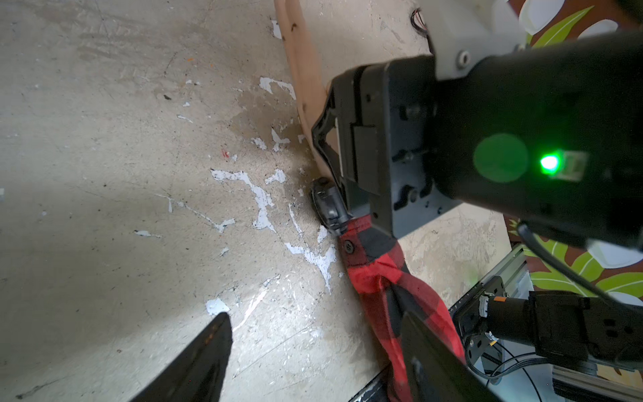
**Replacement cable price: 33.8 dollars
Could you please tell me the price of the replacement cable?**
33.8 dollars

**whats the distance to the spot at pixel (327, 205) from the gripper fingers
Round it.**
Roughly 0.13 m.

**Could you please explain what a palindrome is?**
A palindrome is a word or phrase that reads the same forwards and backwards.

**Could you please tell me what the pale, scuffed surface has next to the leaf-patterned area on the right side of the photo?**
A black robot arm is next to the leaf-patterned area, above the pale surface.

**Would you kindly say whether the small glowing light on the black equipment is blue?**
No, it isn't blue.

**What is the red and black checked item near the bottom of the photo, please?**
Plaid fabric, like a shirt sleeve

